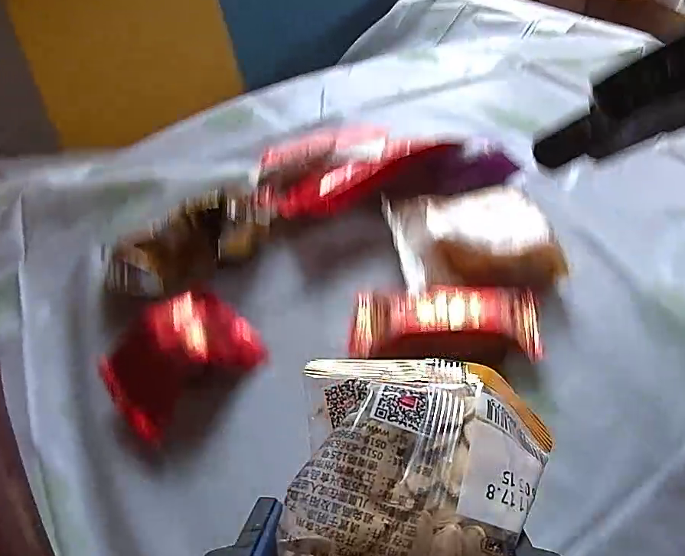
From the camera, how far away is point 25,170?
0.60m

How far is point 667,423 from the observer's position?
0.15m

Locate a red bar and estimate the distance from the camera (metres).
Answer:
(446,317), 0.191 metres

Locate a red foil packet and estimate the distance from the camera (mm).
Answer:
(177, 347), 192 mm

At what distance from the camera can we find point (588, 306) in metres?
0.21

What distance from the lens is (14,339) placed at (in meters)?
0.25

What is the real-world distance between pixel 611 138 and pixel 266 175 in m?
0.21

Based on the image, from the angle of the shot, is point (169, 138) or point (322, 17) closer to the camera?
point (169, 138)

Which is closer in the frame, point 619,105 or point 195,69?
point 619,105

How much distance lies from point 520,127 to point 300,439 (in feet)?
0.96

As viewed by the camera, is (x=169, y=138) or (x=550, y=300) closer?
(x=550, y=300)

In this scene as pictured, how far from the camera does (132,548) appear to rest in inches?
5.93

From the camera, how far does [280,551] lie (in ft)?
0.30

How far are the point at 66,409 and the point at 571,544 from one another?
23.9 centimetres

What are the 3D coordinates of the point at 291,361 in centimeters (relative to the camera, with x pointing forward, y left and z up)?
(20.4, 2.3, -3.6)

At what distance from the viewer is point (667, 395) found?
163 millimetres

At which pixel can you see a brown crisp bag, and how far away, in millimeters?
(484, 240), 211 millimeters

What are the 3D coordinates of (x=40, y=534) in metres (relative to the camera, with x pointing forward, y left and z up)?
(0.154, 0.139, -0.103)

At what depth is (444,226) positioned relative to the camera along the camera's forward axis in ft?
0.71

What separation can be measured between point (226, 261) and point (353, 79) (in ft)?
0.88
